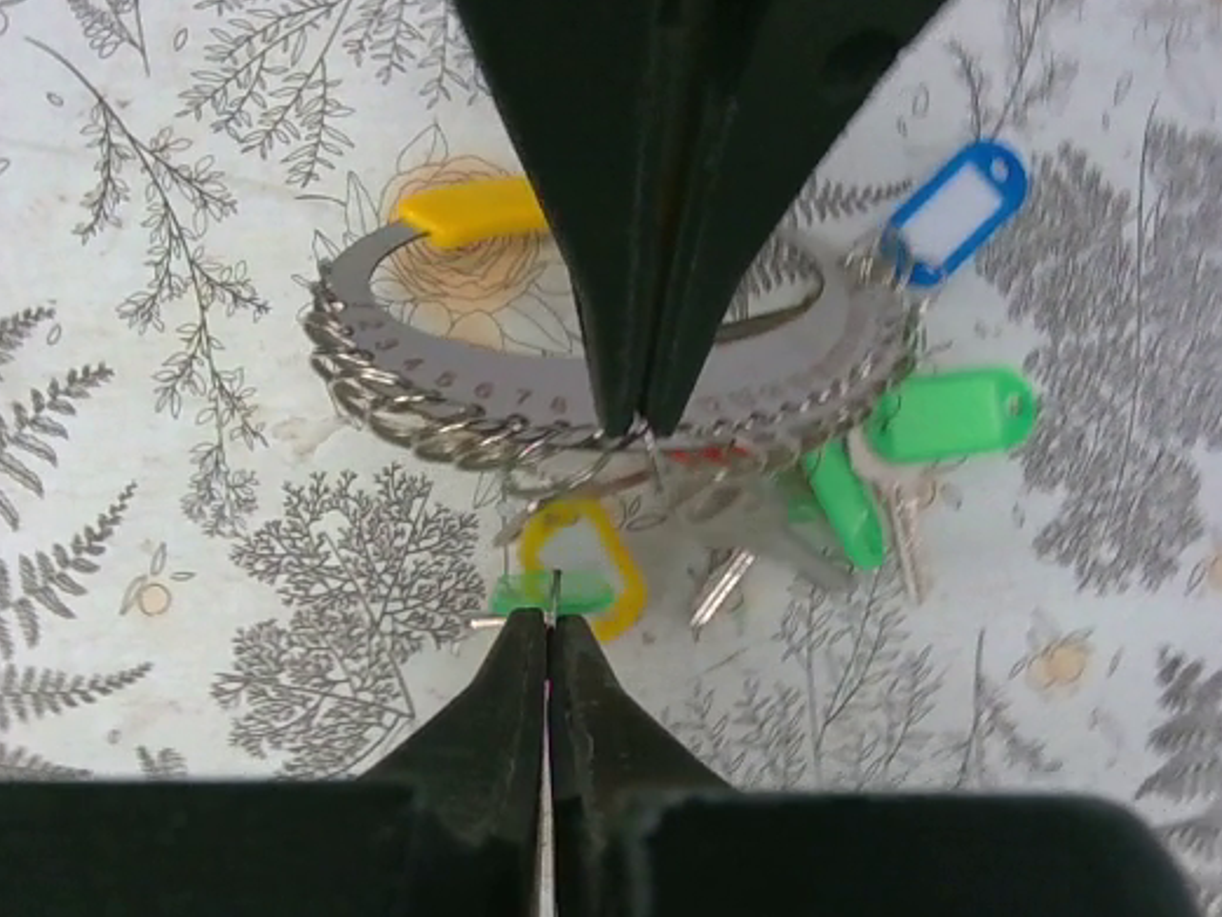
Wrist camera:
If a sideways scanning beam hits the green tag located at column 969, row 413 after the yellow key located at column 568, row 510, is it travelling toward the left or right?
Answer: Right
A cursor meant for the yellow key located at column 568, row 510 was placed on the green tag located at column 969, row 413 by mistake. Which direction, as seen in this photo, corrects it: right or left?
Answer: Left
